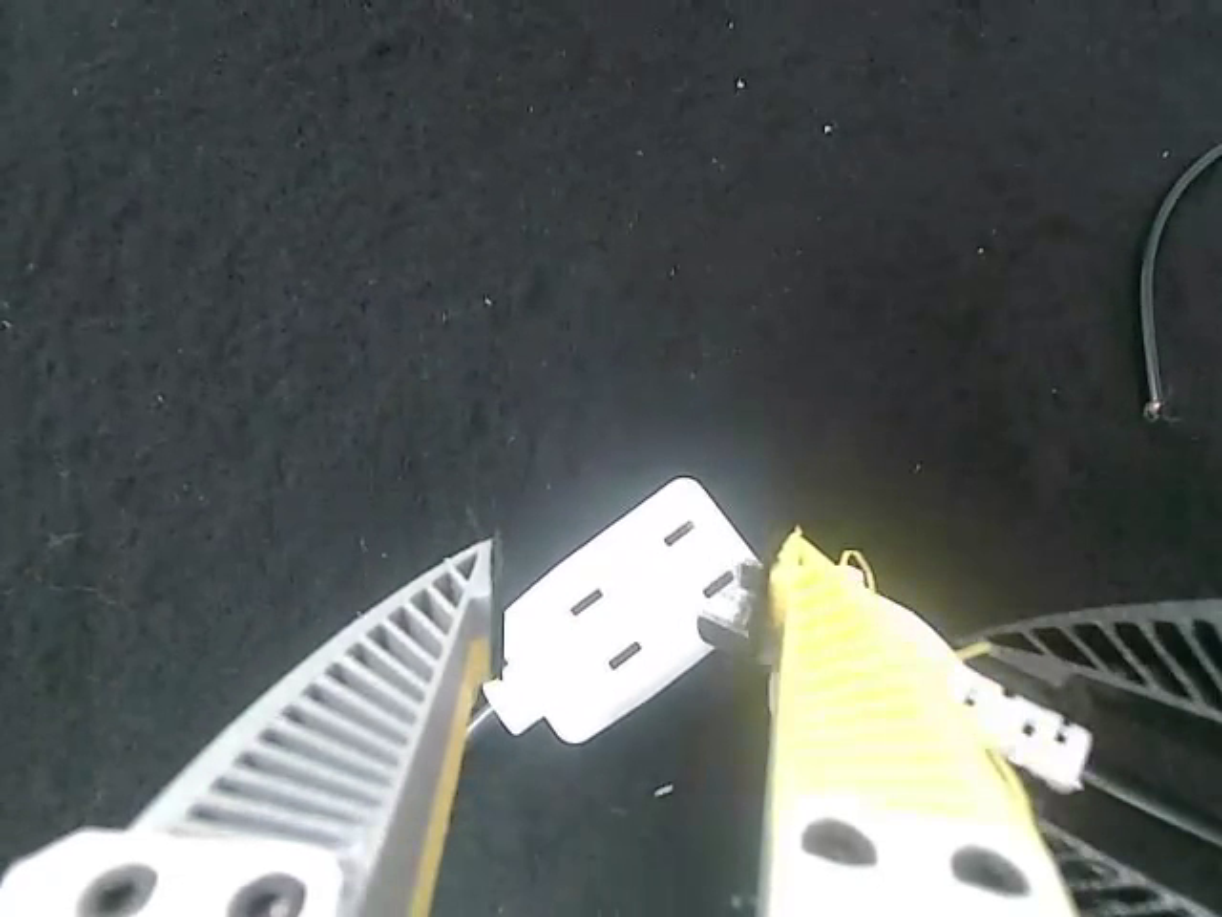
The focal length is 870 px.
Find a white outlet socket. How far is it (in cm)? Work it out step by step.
Pixel: (611, 640)
Opposite edges: (567, 556), (664, 688)
Apparent size = √((664 - 567)² + (688 - 556)²) = 164 px
Real size ≈ 3.1 cm
Depth = focal length · real size / apparent size = 870 · 3.1 / 164 = 16.4 cm
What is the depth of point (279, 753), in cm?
8.7
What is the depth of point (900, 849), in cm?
6.7
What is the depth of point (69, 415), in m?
0.187
